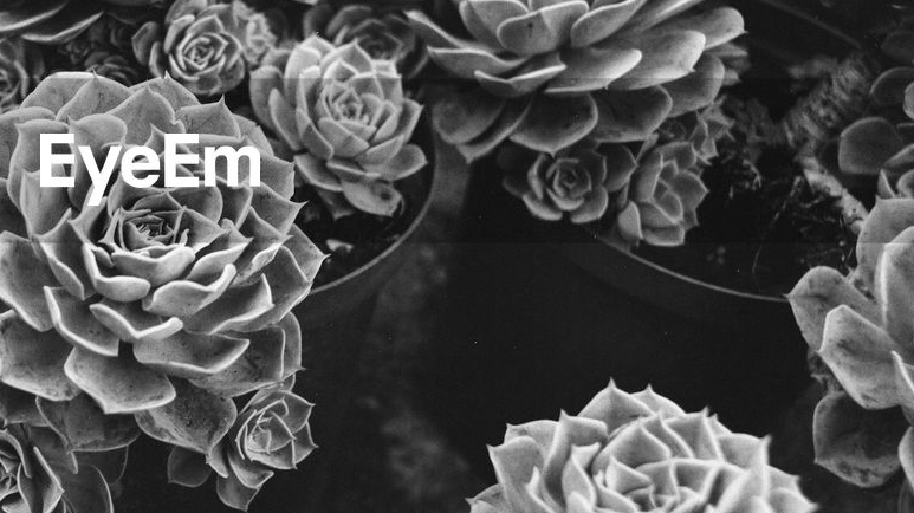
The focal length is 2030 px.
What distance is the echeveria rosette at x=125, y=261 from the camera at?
64.4 cm
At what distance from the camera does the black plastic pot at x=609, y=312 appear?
79.1 cm
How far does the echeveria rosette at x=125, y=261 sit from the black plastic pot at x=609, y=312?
23.6 cm
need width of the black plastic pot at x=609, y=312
15.0 cm
